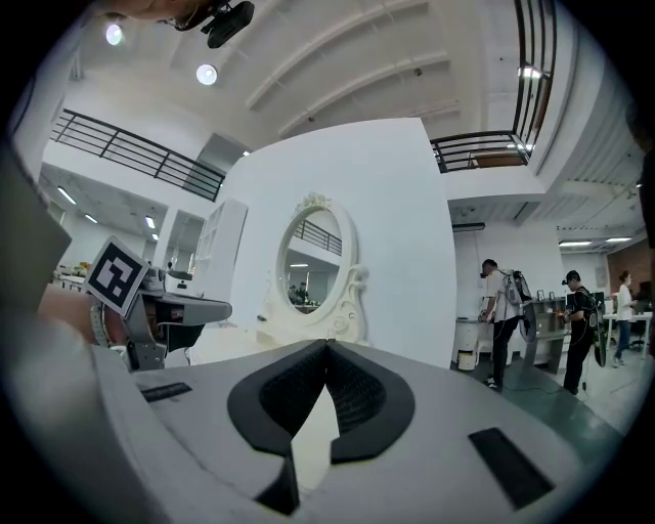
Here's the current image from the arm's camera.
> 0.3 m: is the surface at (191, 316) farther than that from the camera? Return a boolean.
false
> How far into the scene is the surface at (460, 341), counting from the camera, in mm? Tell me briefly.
The distance from the camera to the surface at (460, 341) is 1853 mm.
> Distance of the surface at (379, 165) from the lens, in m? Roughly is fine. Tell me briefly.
The surface at (379, 165) has a depth from the camera of 0.68 m.
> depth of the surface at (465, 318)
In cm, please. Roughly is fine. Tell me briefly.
The surface at (465, 318) lies at roughly 191 cm from the camera.
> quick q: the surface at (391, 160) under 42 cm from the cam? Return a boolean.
false
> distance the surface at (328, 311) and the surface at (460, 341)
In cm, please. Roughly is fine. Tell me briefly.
The Euclidean distance from the surface at (328, 311) to the surface at (460, 341) measures 268 cm.
